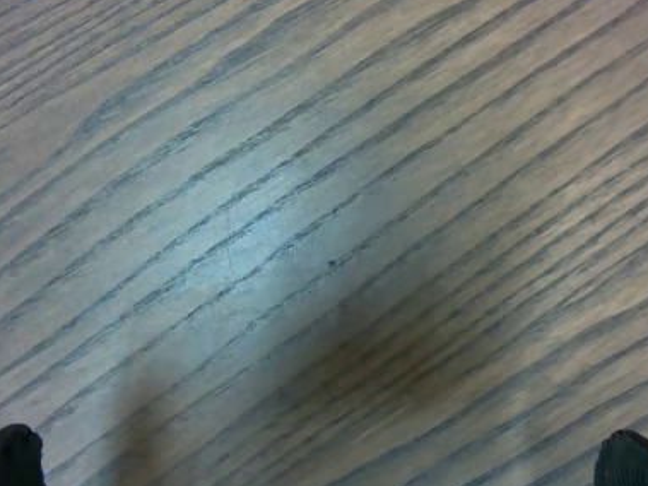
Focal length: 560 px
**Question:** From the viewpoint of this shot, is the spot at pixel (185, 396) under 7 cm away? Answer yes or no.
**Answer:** no

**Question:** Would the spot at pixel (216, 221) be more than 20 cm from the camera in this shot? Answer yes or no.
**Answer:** no

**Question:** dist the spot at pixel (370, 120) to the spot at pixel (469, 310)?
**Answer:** 5.8 cm

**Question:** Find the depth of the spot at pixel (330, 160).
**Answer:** 15.3 cm

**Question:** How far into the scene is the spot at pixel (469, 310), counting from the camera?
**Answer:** 14.9 cm

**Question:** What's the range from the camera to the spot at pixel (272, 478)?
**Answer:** 14.4 cm

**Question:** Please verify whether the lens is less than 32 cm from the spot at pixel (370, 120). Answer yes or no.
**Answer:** yes

